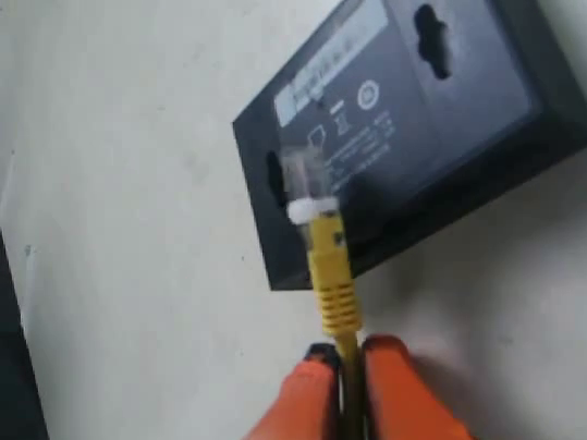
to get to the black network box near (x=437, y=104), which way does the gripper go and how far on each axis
Move the gripper 0.016 meters to the right, 0.062 meters up and 0.006 meters forward.

